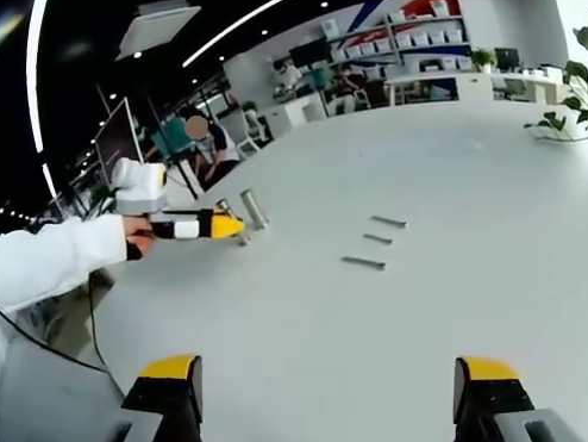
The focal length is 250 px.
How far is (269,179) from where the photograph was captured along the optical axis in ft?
1.987

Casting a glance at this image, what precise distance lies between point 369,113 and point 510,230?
2.794ft

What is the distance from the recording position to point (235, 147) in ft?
8.163

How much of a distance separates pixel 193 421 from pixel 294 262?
22.1cm

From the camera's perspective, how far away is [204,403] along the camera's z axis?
0.567 ft

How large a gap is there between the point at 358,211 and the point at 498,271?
0.664ft

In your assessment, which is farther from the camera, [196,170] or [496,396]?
[196,170]

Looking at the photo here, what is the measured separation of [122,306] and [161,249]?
0.170 meters

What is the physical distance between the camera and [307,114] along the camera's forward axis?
12.220ft

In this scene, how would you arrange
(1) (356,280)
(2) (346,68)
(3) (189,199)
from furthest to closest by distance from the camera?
(2) (346,68)
(3) (189,199)
(1) (356,280)

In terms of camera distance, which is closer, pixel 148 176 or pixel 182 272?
pixel 148 176

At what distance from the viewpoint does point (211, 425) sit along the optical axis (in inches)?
5.96

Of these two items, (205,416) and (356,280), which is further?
(356,280)

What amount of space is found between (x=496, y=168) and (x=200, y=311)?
487 millimetres

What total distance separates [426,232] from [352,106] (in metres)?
4.572

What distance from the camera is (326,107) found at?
3.973 meters

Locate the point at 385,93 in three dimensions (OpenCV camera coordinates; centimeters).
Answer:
(164.1, -245.4, 410.7)

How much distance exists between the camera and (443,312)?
0.168 m

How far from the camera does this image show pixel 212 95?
4688 millimetres

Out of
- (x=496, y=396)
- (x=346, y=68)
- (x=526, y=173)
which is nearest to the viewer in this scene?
(x=496, y=396)

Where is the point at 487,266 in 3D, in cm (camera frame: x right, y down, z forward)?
(17.9, 3.8, 18.1)

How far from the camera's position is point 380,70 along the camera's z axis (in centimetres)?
436.5

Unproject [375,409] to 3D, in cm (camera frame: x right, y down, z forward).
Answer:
(5.3, 12.5, 12.7)
